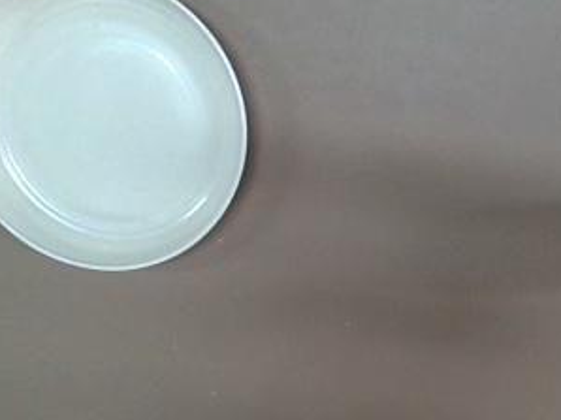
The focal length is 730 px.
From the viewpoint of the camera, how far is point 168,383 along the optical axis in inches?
22.53

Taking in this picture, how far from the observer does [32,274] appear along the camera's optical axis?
57.2cm

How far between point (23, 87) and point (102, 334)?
7.27 inches

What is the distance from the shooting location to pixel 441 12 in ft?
1.57

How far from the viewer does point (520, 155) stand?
0.49 metres

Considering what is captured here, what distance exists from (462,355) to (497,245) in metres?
0.09

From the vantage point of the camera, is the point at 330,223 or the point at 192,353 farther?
the point at 192,353

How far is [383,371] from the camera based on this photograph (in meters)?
0.54

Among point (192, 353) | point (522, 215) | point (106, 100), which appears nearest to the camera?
point (522, 215)

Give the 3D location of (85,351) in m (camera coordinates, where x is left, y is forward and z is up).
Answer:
(0.144, 0.579, -0.108)

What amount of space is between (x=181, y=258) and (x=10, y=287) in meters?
0.13

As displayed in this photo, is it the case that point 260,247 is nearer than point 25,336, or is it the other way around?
point 260,247

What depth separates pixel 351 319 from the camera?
21.08 inches

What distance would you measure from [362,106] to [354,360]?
0.617 feet

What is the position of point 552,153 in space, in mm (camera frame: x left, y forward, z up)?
(-188, 484, 40)

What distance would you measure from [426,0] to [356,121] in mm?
93

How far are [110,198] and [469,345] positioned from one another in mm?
280

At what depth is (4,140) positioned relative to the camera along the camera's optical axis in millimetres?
541

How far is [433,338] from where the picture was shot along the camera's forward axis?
1.729 ft

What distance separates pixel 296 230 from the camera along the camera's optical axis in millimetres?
529

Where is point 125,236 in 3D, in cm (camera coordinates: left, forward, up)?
(10.7, 54.1, -1.9)

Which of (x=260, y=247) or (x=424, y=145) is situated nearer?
(x=424, y=145)

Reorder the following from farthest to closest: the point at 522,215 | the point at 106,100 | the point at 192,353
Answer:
1. the point at 192,353
2. the point at 106,100
3. the point at 522,215
